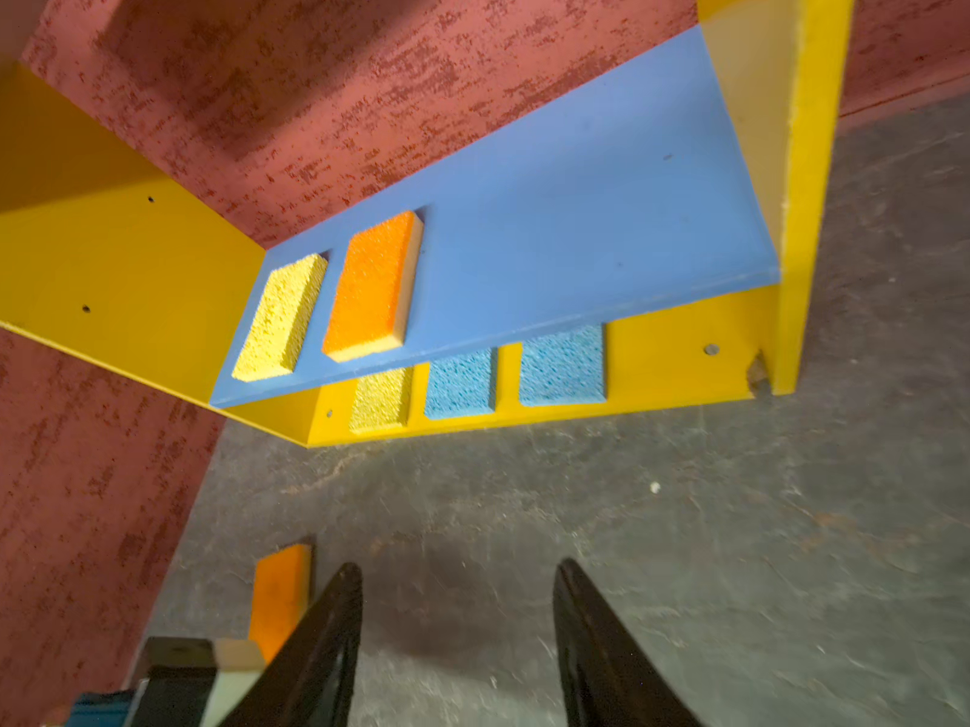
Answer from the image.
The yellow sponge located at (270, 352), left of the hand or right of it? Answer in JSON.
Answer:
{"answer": "left"}
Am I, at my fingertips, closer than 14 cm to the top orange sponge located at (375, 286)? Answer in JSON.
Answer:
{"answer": false}
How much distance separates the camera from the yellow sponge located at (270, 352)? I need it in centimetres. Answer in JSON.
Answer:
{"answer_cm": 37.8}
